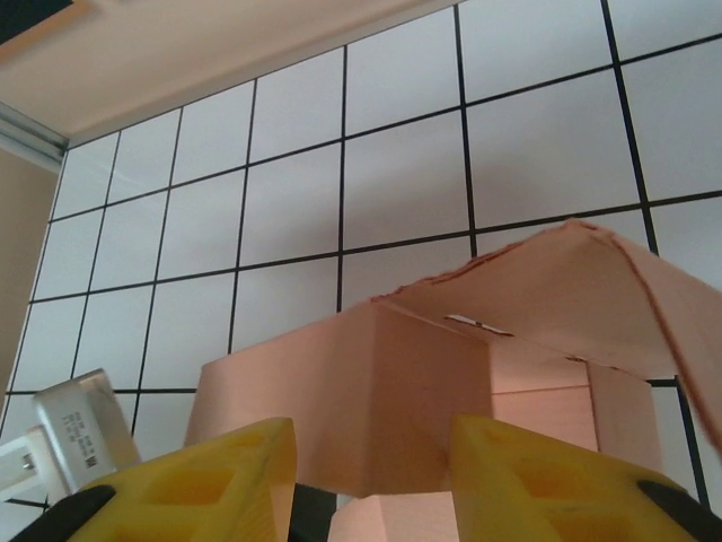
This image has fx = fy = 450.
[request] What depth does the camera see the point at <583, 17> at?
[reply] About 12 in
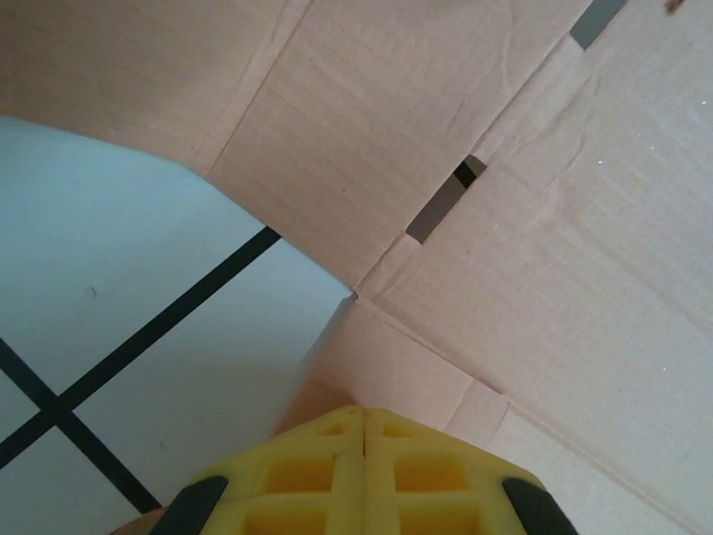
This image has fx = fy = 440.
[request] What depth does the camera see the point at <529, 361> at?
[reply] About 4 in
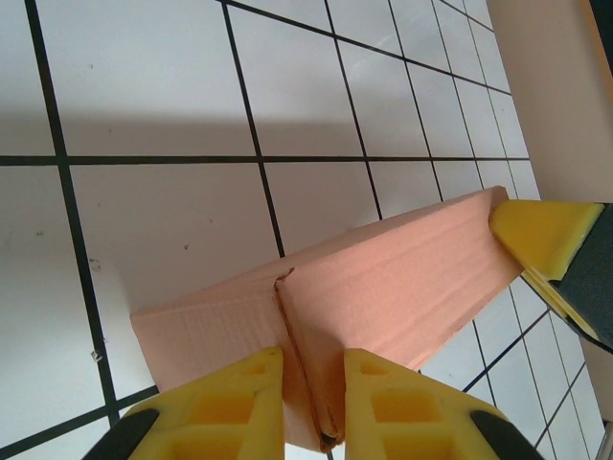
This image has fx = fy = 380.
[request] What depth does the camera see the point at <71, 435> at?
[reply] About 5 in
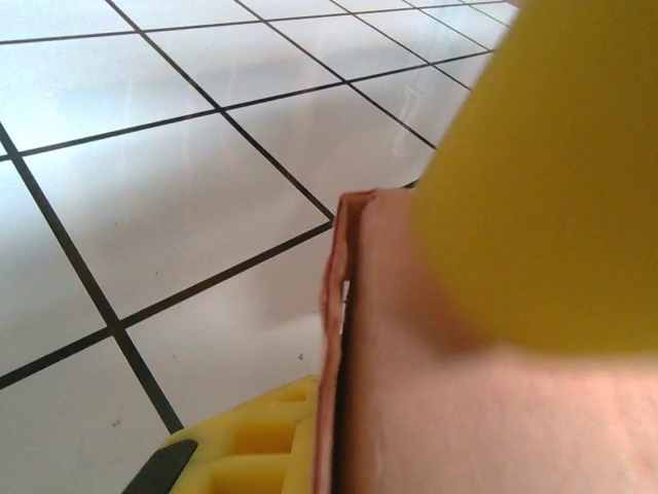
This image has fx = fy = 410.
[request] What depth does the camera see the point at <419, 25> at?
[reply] About 16 in
